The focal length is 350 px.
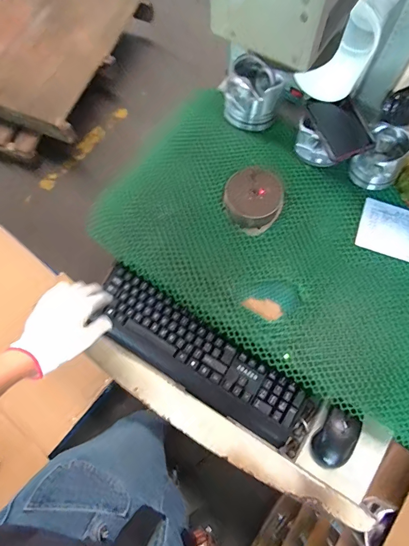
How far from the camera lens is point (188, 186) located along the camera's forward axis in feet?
2.19

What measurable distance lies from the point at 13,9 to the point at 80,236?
109.2cm

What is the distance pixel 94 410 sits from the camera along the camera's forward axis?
126.9cm

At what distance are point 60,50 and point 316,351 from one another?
1.69m

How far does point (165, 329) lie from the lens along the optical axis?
2.192ft

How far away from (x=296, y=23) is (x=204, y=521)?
1337 millimetres

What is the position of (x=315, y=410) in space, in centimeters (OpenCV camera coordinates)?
(20.1, 24.9, 63.6)

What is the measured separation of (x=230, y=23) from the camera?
0.29 m

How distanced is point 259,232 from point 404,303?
0.891 ft

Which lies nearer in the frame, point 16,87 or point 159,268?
point 159,268

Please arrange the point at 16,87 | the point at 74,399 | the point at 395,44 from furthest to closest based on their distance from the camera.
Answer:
the point at 16,87 > the point at 74,399 > the point at 395,44

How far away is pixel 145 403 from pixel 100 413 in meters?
0.73

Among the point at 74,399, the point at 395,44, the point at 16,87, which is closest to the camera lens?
the point at 395,44

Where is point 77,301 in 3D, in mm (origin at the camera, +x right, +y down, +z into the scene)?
(-199, 44, 553)

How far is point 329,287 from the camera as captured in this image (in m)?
0.60

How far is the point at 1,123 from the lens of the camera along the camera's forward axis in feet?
5.16

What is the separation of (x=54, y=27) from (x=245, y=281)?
165.8 cm

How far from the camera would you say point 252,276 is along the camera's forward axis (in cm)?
60.4

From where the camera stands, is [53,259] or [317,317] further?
[53,259]

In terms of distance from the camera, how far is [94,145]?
5.434ft

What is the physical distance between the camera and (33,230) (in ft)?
5.31

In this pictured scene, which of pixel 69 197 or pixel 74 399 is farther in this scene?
pixel 69 197

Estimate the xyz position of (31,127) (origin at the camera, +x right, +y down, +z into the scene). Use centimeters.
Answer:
(-73.8, -61.9, 150.0)
